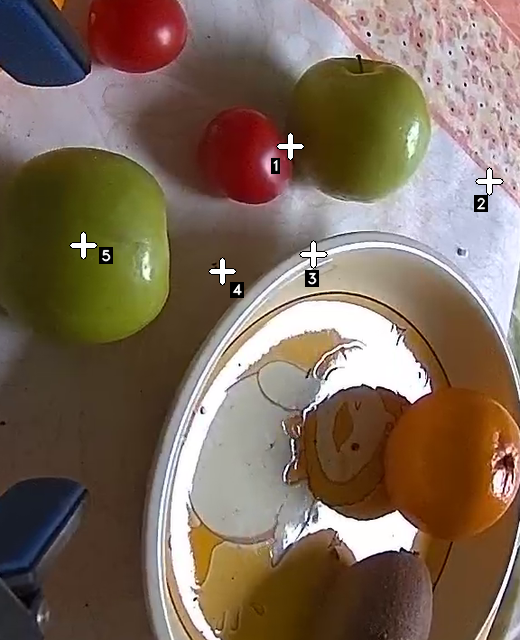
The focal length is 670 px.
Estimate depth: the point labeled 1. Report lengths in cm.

24.3 cm

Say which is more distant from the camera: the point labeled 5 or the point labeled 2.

The point labeled 2

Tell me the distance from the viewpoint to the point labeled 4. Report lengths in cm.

23.5 cm

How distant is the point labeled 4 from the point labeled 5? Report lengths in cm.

8.2 cm

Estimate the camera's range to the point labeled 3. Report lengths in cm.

21.2 cm

